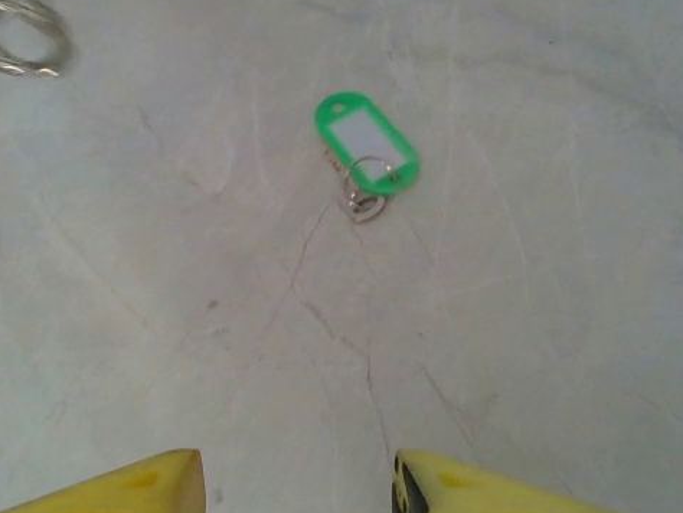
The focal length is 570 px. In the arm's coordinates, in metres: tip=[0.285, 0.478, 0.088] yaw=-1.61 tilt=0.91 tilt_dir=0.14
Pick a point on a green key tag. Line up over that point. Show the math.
Green key tag: at (365, 149)
Going straight down, the gripper lands at: (357, 498)
Error right in the image ≈ 0.011 m
Error up in the image ≈ 0.114 m
Image right, in the arm's axes = (cos(yaw), sin(yaw)) = (cos(-1.61), sin(-1.61)) = (-0.039, -0.999)
Image up, in the arm's axes = (-sin(yaw), cos(yaw)) = (0.999, -0.039)
Move = error right × image right + error up × image up = 0.011 × (-0.039, -0.999) + 0.114 × (0.999, -0.039) = (0.113, -0.015) m
Target = tip + move = (0.285, 0.478) + (0.113, -0.015) = (0.398, 0.463) m
Length of the move = √(0.113² + (-0.015)²) = 0.114 m
Lined up to begin with (within 0.02 m)? 0.114 ≥ 0.02, so no
